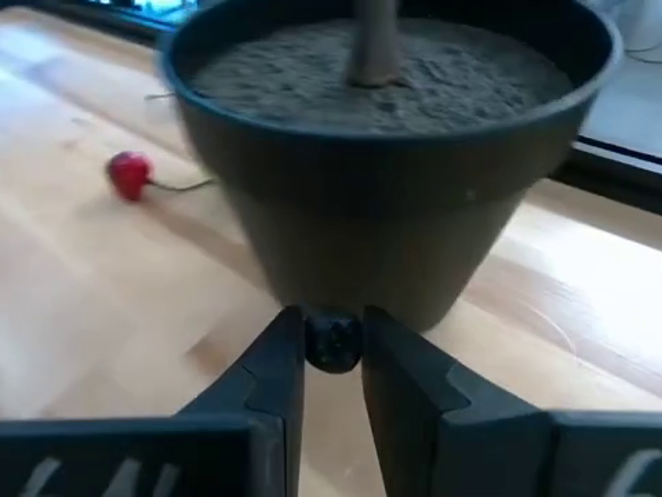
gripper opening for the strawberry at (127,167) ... 0.8 inches
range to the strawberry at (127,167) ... 9.1 inches
